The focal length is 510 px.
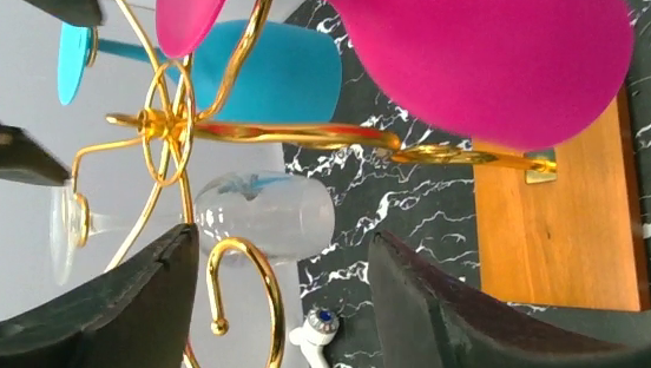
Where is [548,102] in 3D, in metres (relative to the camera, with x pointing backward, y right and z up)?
(-0.191, 0.081, 0.030)

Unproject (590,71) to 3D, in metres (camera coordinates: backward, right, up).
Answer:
(-0.189, 0.095, 0.041)

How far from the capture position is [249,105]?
340 millimetres

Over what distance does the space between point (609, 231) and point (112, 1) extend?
1.990 ft

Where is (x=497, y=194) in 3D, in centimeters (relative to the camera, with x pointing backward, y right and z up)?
(-43.8, 14.3, -0.8)

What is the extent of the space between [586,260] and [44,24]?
0.611 m

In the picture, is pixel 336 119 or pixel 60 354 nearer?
pixel 60 354

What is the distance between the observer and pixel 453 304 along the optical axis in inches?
3.54

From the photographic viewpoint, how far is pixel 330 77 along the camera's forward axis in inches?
14.09

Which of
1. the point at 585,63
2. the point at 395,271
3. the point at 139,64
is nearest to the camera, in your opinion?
the point at 395,271

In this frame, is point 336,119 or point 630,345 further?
point 336,119

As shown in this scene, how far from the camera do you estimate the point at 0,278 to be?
488 millimetres

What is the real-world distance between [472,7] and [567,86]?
4.7cm

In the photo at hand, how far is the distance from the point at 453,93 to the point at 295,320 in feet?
1.734

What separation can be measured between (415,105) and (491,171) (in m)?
0.266

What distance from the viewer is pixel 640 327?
14.42 inches

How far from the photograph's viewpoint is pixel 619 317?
377 mm

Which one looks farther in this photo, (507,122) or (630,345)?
(630,345)

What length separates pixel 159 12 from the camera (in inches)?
6.77

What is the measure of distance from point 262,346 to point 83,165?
306 mm

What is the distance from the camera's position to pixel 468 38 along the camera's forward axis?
17.7cm

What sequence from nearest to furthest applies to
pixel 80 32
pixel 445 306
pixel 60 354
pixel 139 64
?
pixel 60 354 → pixel 445 306 → pixel 80 32 → pixel 139 64

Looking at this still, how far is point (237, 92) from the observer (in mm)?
333
